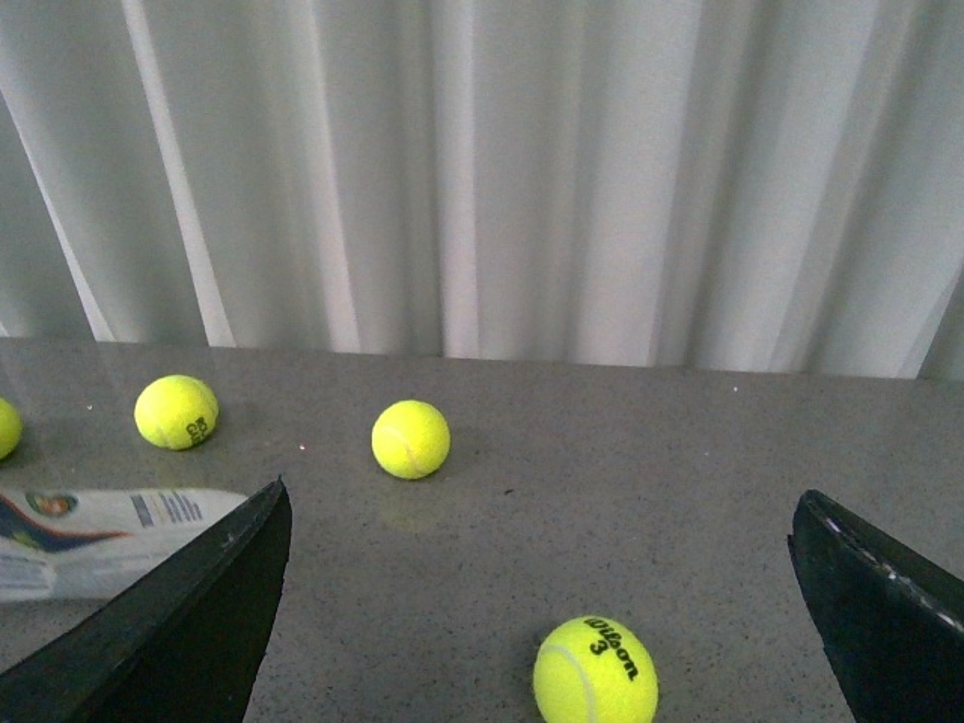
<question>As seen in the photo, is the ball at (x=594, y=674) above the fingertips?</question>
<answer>No.</answer>
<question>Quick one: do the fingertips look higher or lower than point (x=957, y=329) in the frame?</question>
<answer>In the frame, the fingertips appear lower than point (x=957, y=329).</answer>
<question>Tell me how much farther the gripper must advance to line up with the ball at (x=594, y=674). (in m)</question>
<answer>Roughly 0.108 m.</answer>
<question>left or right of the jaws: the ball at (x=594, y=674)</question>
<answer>Right, as far as I can tell.</answer>
